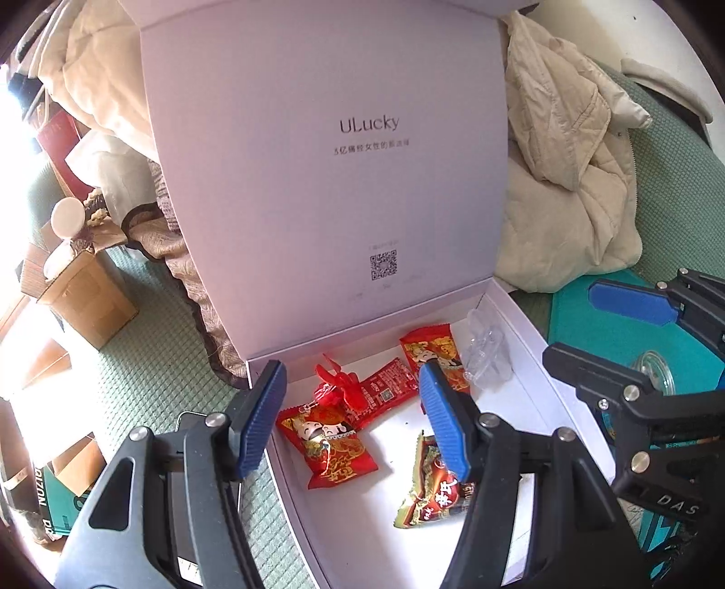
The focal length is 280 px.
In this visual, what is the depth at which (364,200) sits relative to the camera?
0.152 metres

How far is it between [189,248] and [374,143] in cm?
11.5

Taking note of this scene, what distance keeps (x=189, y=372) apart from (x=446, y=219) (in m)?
0.262

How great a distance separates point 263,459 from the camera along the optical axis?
0.606 feet

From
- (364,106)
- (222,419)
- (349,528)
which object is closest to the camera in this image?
(222,419)

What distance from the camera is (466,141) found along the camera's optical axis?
151mm

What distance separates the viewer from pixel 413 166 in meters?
0.150

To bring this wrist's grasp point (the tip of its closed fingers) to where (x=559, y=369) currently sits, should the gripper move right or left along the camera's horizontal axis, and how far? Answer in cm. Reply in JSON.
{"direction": "right", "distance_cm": 8.9}

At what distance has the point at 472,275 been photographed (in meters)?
0.221

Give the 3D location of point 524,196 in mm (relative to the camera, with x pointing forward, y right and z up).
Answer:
(229, 171, 93)

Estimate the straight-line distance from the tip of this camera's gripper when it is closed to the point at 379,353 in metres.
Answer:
0.119

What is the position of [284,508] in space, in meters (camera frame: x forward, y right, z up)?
(0.121, -0.040, -0.125)

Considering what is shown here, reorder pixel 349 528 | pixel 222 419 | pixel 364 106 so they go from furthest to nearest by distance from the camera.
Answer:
pixel 349 528
pixel 364 106
pixel 222 419

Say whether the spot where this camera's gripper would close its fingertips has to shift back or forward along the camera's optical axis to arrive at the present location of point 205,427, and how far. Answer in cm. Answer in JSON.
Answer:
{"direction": "back", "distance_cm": 6.5}

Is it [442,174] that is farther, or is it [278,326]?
[278,326]

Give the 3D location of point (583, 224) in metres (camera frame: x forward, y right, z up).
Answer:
(0.236, 0.269, 0.077)

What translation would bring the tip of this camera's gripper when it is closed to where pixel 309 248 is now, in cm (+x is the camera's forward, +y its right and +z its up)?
(2.6, -2.5, 5.9)

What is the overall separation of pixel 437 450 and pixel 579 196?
32.5 cm

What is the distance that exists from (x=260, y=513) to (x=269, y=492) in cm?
2.1

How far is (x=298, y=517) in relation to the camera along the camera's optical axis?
131 millimetres

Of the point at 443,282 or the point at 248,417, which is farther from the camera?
the point at 443,282

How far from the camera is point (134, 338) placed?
9.78 inches

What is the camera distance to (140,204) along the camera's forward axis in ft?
0.814

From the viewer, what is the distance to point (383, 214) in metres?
0.161

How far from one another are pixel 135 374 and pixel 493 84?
41.1 cm

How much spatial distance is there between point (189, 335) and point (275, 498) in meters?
0.183

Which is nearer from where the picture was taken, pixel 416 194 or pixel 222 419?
pixel 222 419
